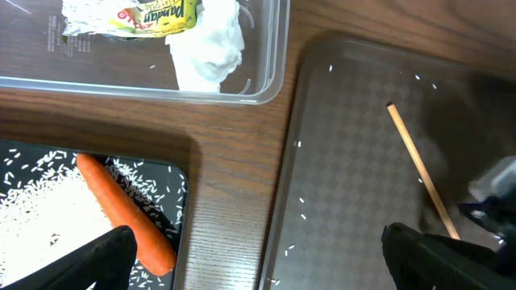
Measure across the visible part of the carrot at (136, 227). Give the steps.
True size ≈ 14.0 cm
Endpoints: (81, 154), (169, 271)
Size in the image = √((169 − 81)² + (271 − 154)²) = 146 px
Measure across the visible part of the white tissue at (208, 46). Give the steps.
True size ≈ 7.0 cm
Endpoints: (170, 46), (243, 46)
Size in the image = 243 − 170 = 73 px
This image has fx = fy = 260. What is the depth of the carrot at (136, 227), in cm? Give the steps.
Distance from the camera = focal length × true size / size in the image = 260 × 14.0 / 146 = 24.9 cm
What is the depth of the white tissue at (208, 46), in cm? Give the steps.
Distance from the camera = focal length × true size / size in the image = 260 × 7.0 / 73 = 24.9 cm
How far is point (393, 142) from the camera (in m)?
0.290
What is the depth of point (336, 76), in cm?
28.2
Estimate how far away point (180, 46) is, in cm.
24.6
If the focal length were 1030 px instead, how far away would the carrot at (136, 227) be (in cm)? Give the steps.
Distance from the camera = focal length × true size / size in the image = 1030 × 14.0 / 146 = 98.8 cm
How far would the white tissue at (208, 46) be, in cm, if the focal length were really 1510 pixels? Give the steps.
Distance from the camera = focal length × true size / size in the image = 1510 × 7.0 / 73 = 144.8 cm
